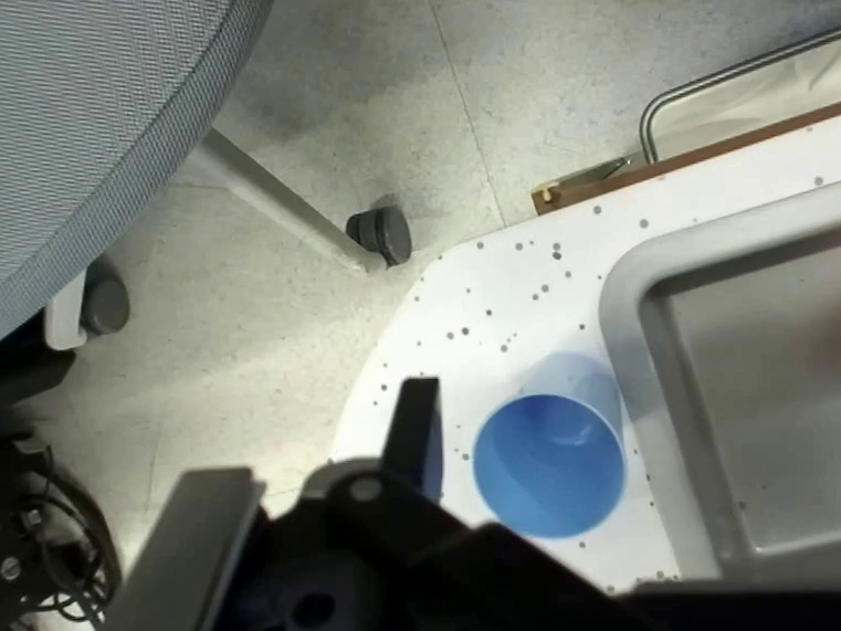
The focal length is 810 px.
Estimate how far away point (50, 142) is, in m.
0.447
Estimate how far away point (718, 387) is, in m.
0.372
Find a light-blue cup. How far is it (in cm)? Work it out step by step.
Position in the image: (547, 455)
Edges: (473, 452), (620, 440)
Apparent size = √((620 - 473)² + (452 - 440)²) = 147 px
Actual size ≈ 4.2 cm
Depth = focal length × actual size / apparent size = 810 × 4.2 / 147 = 23.1 cm
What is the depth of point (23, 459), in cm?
103.6
